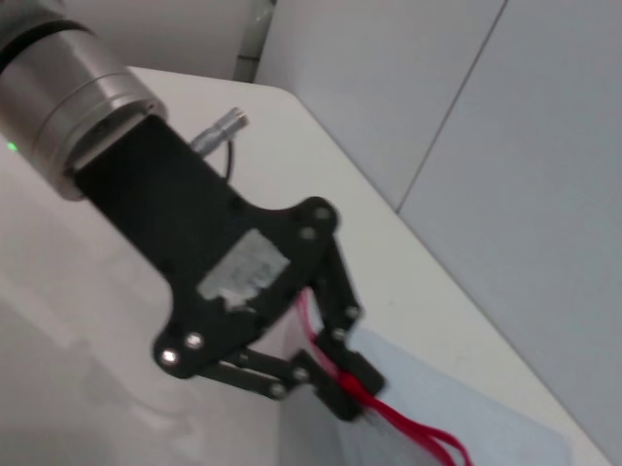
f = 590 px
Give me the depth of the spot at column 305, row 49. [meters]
0.748
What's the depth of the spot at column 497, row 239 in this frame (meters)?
0.504
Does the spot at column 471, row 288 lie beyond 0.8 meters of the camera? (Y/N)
N
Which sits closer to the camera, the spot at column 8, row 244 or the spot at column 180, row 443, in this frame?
spot at column 180, row 443
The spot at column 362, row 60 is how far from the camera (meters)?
0.646
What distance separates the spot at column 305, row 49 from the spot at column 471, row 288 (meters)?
0.388
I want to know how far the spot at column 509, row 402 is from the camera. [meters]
0.436
